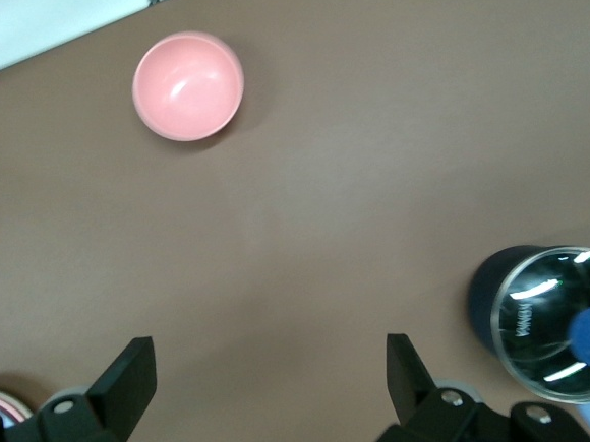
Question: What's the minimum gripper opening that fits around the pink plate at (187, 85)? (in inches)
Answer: 5.8 inches

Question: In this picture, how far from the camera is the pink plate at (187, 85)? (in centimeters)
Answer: 53.9 centimeters

